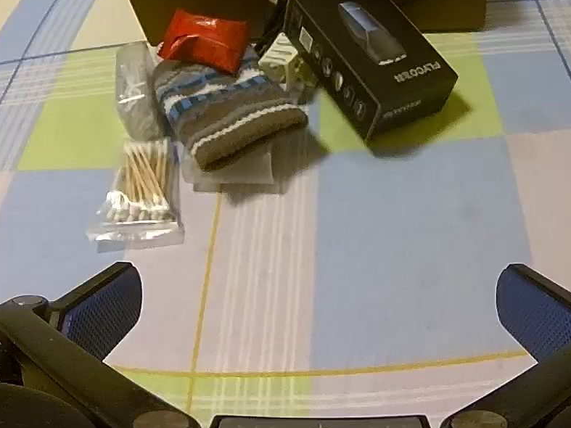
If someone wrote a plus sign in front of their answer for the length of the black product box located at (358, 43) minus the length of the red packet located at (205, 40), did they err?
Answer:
No.
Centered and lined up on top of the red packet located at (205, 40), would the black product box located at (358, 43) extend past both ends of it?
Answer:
Yes.
